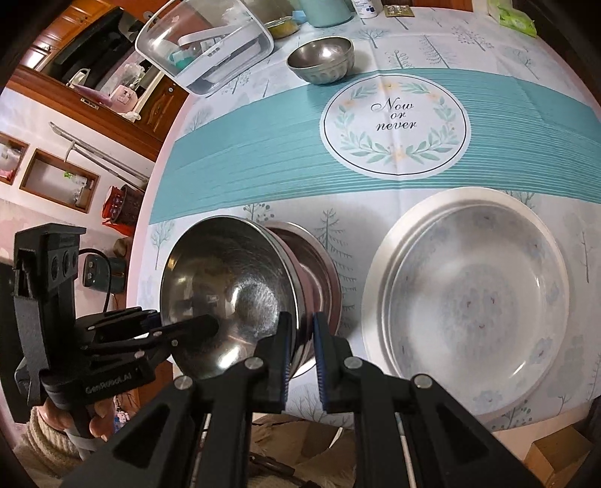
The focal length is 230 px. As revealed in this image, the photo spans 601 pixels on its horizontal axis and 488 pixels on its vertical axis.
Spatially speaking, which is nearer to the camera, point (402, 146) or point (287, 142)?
point (402, 146)

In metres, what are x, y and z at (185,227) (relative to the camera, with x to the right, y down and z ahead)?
(-0.196, -0.053, 0.352)

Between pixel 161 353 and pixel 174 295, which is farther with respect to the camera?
pixel 174 295

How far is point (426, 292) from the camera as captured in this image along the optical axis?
6.94 inches

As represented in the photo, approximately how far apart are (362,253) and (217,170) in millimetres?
276

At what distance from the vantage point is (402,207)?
21.3 cm

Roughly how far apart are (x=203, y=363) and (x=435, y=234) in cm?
20.6

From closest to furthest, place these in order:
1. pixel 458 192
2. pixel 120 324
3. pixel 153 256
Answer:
pixel 120 324
pixel 458 192
pixel 153 256

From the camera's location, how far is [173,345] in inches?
5.21

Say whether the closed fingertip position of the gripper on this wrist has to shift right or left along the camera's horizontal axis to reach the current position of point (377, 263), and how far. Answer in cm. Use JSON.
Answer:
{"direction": "right", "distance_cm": 6.6}

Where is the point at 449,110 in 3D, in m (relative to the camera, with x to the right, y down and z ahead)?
(0.189, -0.189, 0.202)

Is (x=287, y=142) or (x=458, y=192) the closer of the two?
(x=458, y=192)

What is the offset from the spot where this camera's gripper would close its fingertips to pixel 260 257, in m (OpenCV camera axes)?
(-0.029, -0.037, 0.029)

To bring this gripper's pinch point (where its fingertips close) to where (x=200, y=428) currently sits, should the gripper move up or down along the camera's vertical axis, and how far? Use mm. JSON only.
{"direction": "down", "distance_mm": 22}

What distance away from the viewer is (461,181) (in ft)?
0.619

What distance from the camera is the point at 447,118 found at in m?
0.202

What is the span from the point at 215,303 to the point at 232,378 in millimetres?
111

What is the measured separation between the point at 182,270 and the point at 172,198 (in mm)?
313

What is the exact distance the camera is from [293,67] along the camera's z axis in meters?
0.263

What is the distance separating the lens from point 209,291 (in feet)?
0.557

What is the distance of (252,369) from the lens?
0.243ft

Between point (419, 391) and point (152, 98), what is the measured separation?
5.655 feet

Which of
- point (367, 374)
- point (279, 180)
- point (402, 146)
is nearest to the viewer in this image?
point (367, 374)

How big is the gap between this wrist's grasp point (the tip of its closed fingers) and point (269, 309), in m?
0.040

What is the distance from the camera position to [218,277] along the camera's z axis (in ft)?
0.556

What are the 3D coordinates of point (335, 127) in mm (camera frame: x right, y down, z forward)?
(45, -174, 266)

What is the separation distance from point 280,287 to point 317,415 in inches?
6.23
